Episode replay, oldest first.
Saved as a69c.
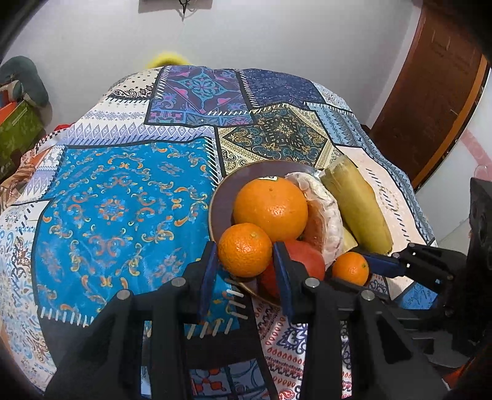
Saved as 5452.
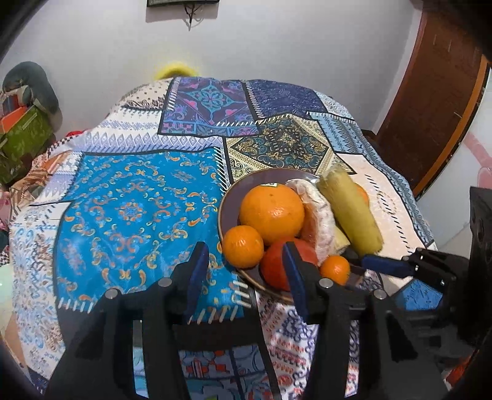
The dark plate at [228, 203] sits twenty-two centimetres from the camera.
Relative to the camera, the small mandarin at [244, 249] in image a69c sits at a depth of twelve centimetres.
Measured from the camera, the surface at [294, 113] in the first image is thirty-six centimetres away.
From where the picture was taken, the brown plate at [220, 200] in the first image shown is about nineteen centimetres away.
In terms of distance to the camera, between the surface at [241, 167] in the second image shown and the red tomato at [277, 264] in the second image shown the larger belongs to the surface at [241, 167] in the second image shown.
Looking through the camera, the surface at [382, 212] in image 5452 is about twenty-seven centimetres away.
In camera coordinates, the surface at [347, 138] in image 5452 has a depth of forty-one centimetres.
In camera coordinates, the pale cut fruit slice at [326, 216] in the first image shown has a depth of fifteen centimetres.
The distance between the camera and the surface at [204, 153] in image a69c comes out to twenty-five centimetres.
